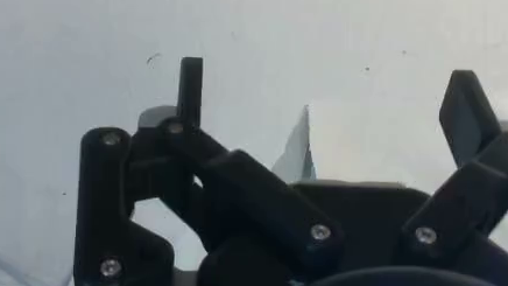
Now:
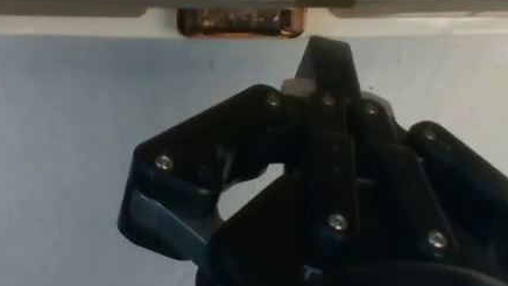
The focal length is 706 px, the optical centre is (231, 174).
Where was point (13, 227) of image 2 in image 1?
out of view
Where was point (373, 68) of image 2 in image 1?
out of view
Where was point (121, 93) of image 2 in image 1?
out of view
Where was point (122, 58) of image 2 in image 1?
out of view
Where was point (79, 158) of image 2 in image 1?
out of view
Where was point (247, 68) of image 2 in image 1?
out of view
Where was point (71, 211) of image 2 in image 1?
out of view
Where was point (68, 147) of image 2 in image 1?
out of view
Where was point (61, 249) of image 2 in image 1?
out of view
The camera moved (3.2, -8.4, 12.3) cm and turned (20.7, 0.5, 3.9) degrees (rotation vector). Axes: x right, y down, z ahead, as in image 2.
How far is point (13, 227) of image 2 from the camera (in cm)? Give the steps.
In image 1: out of view, so can't triangulate
Depth by eye ≈ 44.5 cm
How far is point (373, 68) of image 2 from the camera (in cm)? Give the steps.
In image 1: out of view, so can't triangulate
Depth by eye ≈ 40.4 cm
